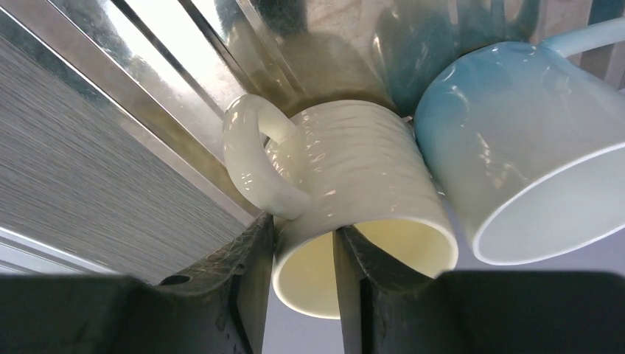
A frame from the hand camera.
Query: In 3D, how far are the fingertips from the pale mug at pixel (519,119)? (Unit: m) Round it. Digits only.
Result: 0.10
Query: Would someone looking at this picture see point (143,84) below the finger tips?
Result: no
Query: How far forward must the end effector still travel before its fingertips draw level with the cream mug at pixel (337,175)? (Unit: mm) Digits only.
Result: 13
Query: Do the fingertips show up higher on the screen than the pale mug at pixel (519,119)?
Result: no
